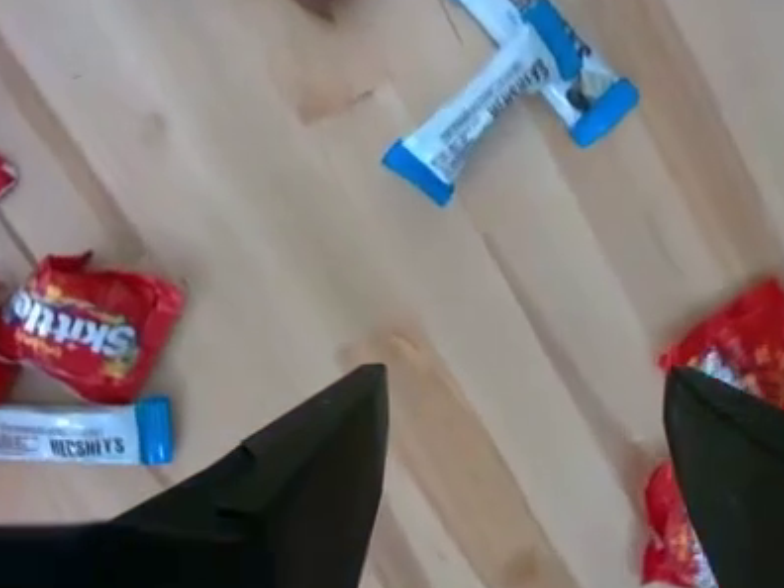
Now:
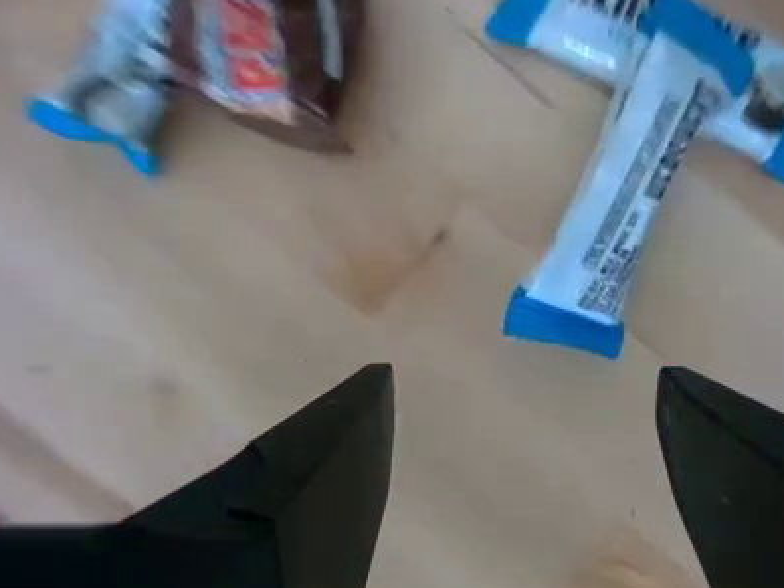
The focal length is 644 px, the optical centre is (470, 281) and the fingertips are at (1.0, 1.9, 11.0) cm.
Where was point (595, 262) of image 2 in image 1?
[447, 139]
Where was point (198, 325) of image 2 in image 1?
[194, 90]
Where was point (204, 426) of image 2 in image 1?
[175, 156]
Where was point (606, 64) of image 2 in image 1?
[499, 29]
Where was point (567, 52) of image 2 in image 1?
[480, 13]
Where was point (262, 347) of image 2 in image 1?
[229, 120]
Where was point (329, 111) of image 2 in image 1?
out of view
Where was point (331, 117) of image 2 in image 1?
out of view
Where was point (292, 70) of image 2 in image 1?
out of view
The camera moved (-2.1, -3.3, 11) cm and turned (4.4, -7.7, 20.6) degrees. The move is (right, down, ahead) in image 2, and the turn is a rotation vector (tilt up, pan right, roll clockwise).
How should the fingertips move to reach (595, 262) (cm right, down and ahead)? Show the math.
Same point in image 1: (447, 139)
Lens distortion: small
With the camera's turn undone = (447, 139) rotated by (-4.4, 7.7, -20.6) degrees = (492, 191)
Disparity in x = 492 - 595 = -103 px
Pixels from centre = 492 - 470 = 22 px
Depth = (focal length * move right - pixels from centre * move ahead) / disparity = (644 * (-2.1) - 22 * 11) / (-103) = (-1352.4 - 242) / (-103) = -1594.4 / (-103) = 15.5 cm
Right of the camera = (x - centre x) * depth / focal length = (595 - 470) * 15.5 / 644 = 3.0 cm
Down from the camera = (y - centre y) * depth / focal length = (262 - 281) * 15.5 / 644 = -0.5 cm
Offset = (right, down, depth) - fingertips = (3.0, -0.5, 15.5) - (1.0, 1.9, 11.0) = (2.0, -2.4, 4.5) cm
Between the fingers? no
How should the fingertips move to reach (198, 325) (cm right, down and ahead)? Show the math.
Same point in image 1: (194, 90)
Lens distortion: small
With the camera's turn undone = (194, 90) rotated by (-4.4, 7.7, -20.6) degrees = (256, 237)
Disparity in y = 237 - 325 = -88 px
Pixels from centre = 237 - 281 = -44 px
Depth = (focal length * move down - pixels from centre * move ahead) / disparity = (644 * (-3.3) - (-44) * 11) / (-88) = (-2125.2 - (-484)) / (-88) = -1641.2 / (-88) = 18.7 cm
Right of the camera = (x - centre x) * depth / focal length = (198 - 470) * 18.7 / 644 = -7.9 cm
Down from the camera = (y - centre y) * depth / focal length = (325 - 281) * 18.7 / 644 = 1.3 cm
Offset = (right, down, depth) - fingertips = (-7.9, 1.3, 18.7) - (1.0, 1.9, 11.0) = (-8.9, -0.6, 7.7) cm
Between the fingers? no
